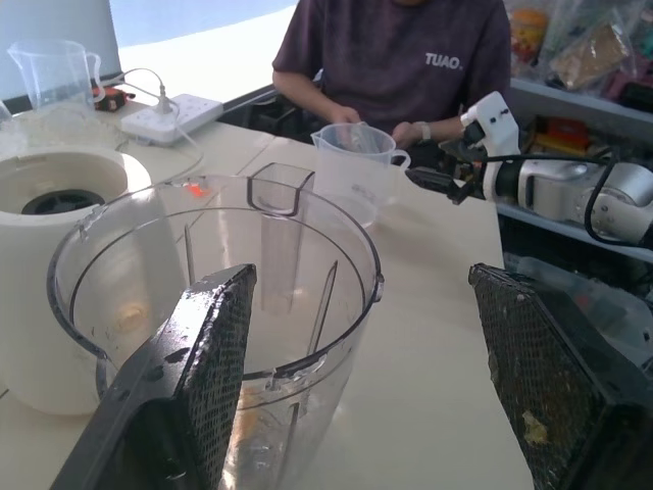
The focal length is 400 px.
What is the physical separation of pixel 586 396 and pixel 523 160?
40.8 cm

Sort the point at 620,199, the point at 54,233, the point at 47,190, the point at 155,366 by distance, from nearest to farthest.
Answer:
1. the point at 155,366
2. the point at 54,233
3. the point at 47,190
4. the point at 620,199

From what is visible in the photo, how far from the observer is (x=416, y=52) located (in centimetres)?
86.7

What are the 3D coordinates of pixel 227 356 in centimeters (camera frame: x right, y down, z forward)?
(-1.8, 2.1, 7.5)

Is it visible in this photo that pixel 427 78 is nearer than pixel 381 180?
No

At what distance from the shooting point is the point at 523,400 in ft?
0.25

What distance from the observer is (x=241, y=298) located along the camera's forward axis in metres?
0.09

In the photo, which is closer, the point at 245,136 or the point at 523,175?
the point at 523,175

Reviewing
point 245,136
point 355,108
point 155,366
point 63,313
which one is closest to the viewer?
point 155,366

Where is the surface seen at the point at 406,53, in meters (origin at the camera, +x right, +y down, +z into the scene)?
(0.178, -0.419, 0.872)

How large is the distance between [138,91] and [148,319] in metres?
0.67

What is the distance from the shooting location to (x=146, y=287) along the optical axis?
22.3 centimetres

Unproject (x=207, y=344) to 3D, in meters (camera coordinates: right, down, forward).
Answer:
(-0.019, 0.016, 0.066)

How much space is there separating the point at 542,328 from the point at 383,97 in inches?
36.61

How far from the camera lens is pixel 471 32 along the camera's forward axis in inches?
33.45

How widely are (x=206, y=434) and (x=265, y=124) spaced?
106.0 centimetres

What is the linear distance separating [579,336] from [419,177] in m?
0.45

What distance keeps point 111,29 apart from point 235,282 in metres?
1.15

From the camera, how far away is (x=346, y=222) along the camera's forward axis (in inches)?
8.02

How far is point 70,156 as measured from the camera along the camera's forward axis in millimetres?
274

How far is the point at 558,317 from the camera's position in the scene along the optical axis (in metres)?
0.07

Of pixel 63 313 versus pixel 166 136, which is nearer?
pixel 63 313

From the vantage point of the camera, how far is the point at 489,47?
2.846 feet
